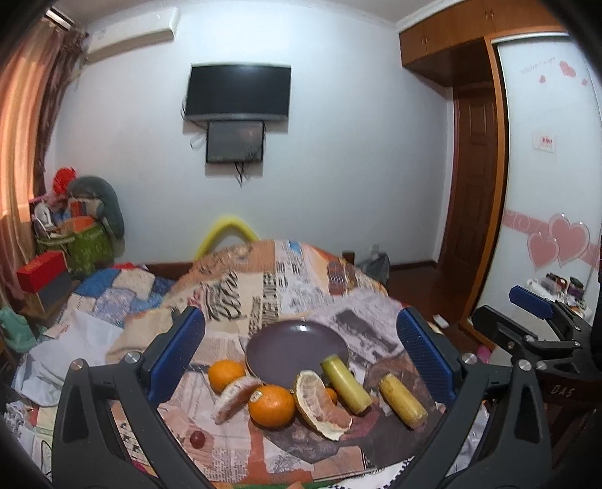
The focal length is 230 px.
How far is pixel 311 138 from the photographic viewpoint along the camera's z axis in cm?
161.1

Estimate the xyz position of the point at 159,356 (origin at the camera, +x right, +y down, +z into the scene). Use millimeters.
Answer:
(-53, 42, 67)

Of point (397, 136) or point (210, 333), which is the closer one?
point (210, 333)

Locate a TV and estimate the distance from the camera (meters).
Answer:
[239, 92], 1.308 meters

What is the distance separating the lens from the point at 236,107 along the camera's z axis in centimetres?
134.0

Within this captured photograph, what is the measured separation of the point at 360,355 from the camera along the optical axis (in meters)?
0.409

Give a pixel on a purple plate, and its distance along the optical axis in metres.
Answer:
(297, 348), 0.425 metres

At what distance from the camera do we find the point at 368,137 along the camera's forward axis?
1720 millimetres

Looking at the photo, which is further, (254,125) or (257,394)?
(254,125)

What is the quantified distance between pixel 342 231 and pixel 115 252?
1.931m

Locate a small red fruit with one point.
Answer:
(197,438)

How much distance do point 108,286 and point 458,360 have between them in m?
1.186

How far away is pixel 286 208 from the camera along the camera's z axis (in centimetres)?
173.3

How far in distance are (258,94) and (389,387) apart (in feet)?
5.561

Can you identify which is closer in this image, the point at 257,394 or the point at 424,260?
the point at 257,394

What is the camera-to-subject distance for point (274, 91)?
1371mm

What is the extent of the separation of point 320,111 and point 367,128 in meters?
0.422

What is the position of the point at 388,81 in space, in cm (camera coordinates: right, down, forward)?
(78.0, -144.5, 159.4)

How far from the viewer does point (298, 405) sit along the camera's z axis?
26.0 centimetres

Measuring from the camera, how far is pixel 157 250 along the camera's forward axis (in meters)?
1.540
